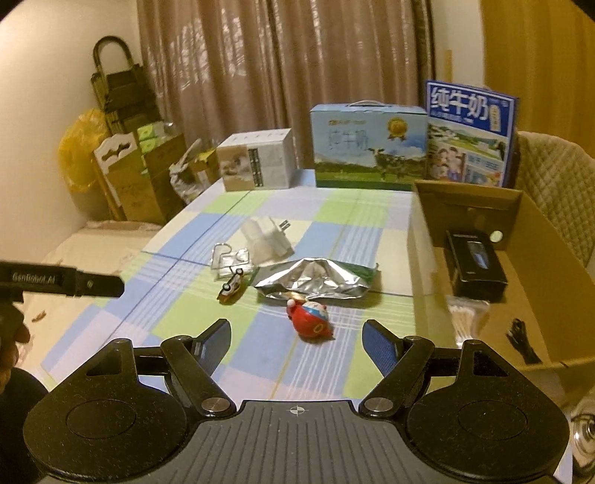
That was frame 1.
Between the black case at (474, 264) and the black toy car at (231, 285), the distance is thirty-seven centimetres.
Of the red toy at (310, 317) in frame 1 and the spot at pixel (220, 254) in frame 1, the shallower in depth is the red toy at (310, 317) in frame 1.
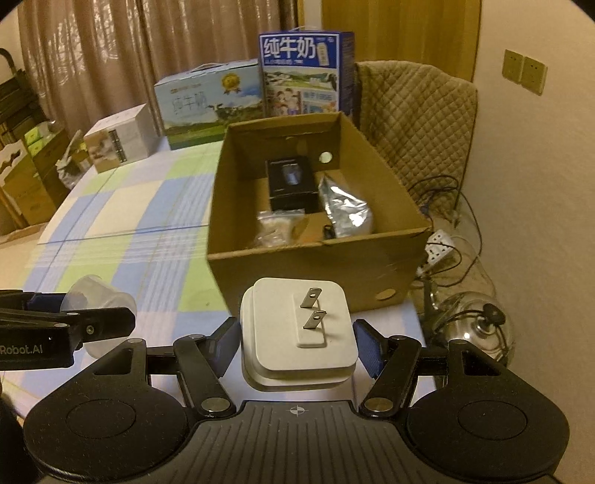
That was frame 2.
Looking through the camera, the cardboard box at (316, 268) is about twenty-six centimetres away.
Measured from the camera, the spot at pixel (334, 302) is fourteen centimetres away.
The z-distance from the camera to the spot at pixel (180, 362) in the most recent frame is eight centimetres.
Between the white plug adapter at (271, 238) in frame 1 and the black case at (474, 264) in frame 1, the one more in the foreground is the black case.
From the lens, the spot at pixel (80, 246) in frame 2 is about forty-five centimetres away.
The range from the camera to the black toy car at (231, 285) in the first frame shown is forty-one centimetres.
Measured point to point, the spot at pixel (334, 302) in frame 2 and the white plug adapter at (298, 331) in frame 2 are three centimetres apart.
